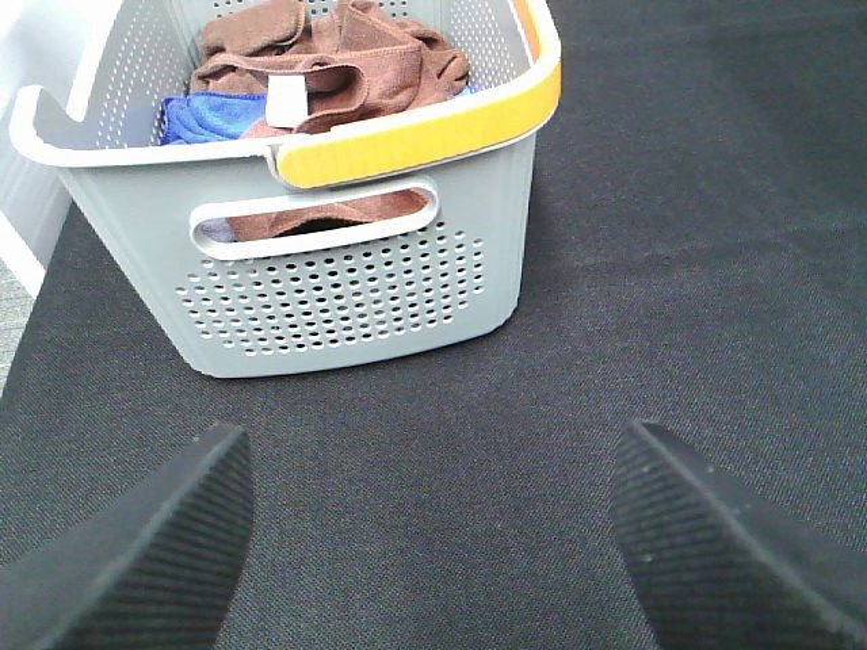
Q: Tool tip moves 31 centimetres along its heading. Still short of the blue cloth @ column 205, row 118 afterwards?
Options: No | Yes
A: Yes
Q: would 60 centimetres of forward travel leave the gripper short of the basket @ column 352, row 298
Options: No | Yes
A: No
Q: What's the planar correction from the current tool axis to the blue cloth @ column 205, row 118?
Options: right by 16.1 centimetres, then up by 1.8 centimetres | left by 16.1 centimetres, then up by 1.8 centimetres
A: left by 16.1 centimetres, then up by 1.8 centimetres
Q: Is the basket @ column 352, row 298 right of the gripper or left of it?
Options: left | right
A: left
